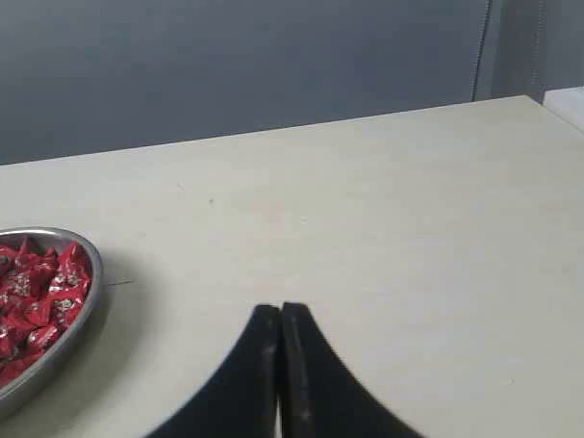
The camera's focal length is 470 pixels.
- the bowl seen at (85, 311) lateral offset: 14.1 centimetres left
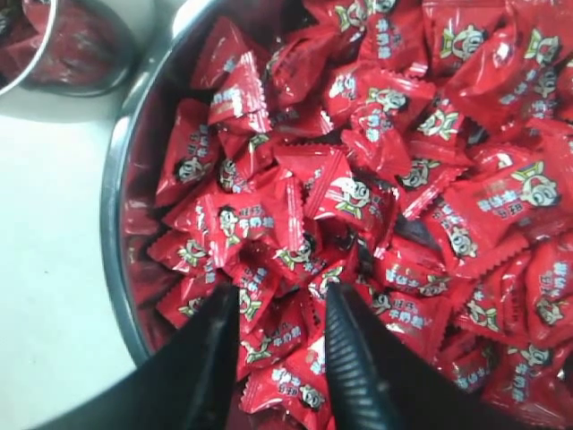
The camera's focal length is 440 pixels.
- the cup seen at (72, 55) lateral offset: 6.4 centimetres left
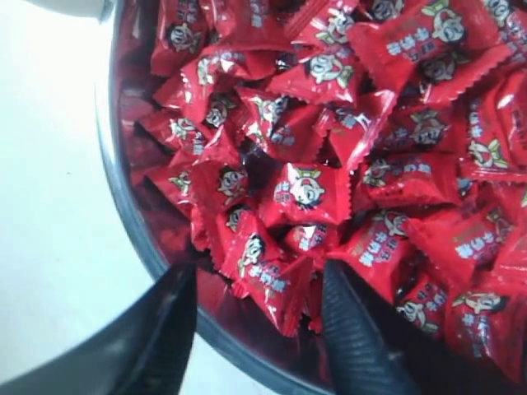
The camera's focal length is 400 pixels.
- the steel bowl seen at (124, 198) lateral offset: 5.6 centimetres left
